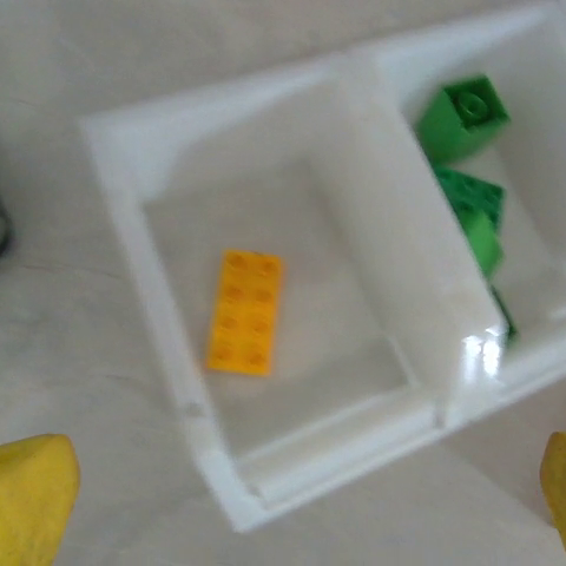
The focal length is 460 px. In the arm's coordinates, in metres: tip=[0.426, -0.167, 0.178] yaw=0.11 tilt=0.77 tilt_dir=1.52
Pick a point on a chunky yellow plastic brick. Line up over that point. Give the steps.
Chunky yellow plastic brick: at (242, 341)
Where the gripper would land: (261, 440)
Gap right in the picture: about -0.012 m
Gap up in the picture: about 0.049 m
Picture right, in the arm's axes = (cos(yaw), sin(yaw)) = (cos(0.11), sin(0.11)) = (0.994, 0.110)
Picture up, in the arm's axes = (-sin(yaw), cos(yaw)) = (-0.110, 0.994)
Move = gap right * picture right + gap up * picture up = -0.012 * (0.994, 0.110) + 0.049 * (-0.110, 0.994) = (-0.017, 0.047) m
Target = tip + move = (0.426, -0.167) + (-0.017, 0.047) = (0.409, -0.120) m
Length of the move = sqrt((-0.017)^2 + 0.047^2) = 0.050 m
Lined up before the move (within 0.02 m)? 0.050 >= 0.02, so no
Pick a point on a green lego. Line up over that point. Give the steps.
Green lego: at (467, 114)
Where the gripper would land: (261, 440)
Gap right in the picture: about 0.107 m
Gap up in the picture: about 0.170 m
Picture right, in the arm's axes = (cos(yaw), sin(yaw)) = (cos(0.11), sin(0.11)) = (0.994, 0.110)
Picture up, in the arm's axes = (-sin(yaw), cos(yaw)) = (-0.110, 0.994)
Move = gap right * picture right + gap up * picture up = 0.107 * (0.994, 0.110) + 0.170 * (-0.110, 0.994) = (0.088, 0.181) m
Target = tip + move = (0.426, -0.167) + (0.088, 0.181) = (0.514, 0.014) m
Length of the move = sqrt(0.088^2 + 0.181^2) = 0.201 m
Lined up before the move (within 0.02 m)? 0.201 >= 0.02, so no
